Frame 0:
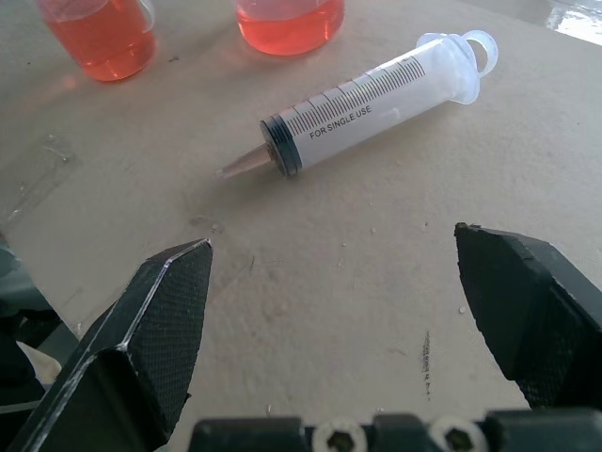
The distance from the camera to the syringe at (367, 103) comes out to 21 cm.
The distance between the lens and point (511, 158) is 20 cm.
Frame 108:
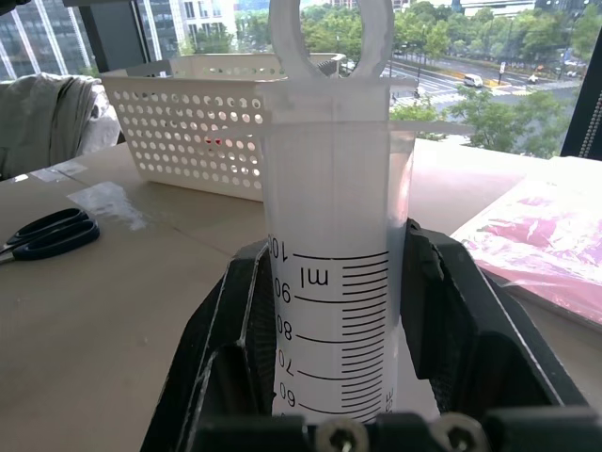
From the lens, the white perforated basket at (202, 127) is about 38 cm away.
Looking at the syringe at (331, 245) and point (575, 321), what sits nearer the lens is the syringe at (331, 245).
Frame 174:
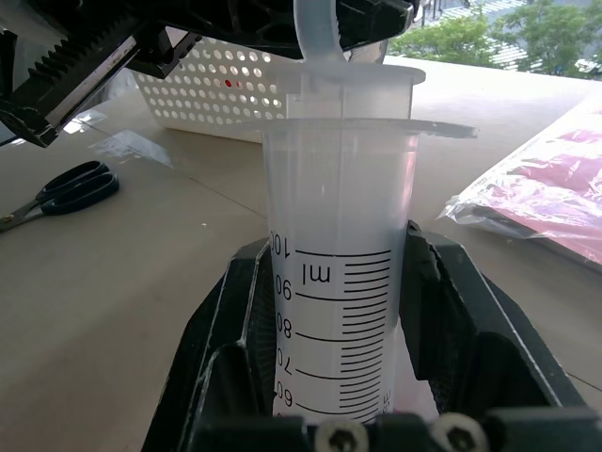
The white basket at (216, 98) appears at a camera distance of 38 cm.
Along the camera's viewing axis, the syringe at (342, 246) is 8 cm out.
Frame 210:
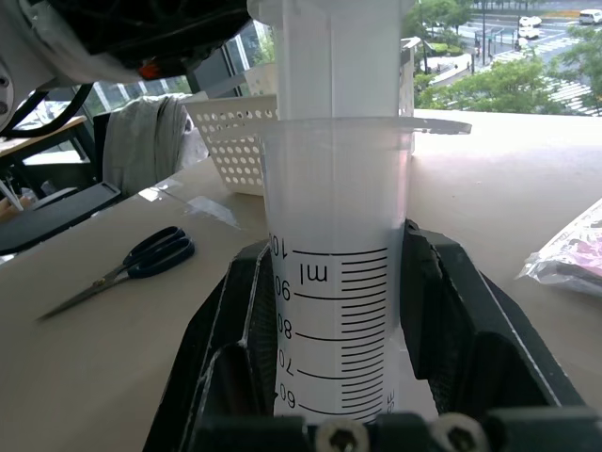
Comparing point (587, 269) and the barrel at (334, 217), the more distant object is point (587, 269).
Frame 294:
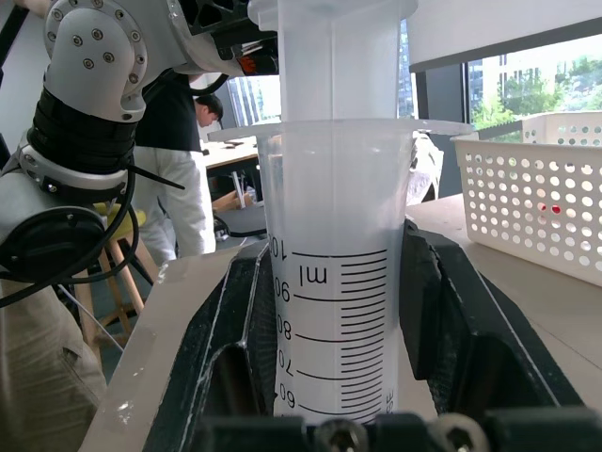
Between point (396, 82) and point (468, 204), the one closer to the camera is point (396, 82).
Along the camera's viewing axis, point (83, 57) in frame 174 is 10 cm out.
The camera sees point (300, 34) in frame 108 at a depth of 8 cm.
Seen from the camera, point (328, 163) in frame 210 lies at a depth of 7 cm.
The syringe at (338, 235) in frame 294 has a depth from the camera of 8 cm.
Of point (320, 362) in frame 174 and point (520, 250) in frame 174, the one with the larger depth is point (520, 250) in frame 174.
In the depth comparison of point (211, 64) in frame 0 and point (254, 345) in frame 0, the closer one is point (254, 345) in frame 0.
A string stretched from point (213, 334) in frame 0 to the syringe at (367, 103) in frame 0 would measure 15 cm.
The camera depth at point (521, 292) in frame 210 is 24 cm.
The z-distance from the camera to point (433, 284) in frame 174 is 7 cm.
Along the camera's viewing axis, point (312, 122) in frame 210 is 7 cm out.
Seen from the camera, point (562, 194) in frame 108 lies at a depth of 35 cm.
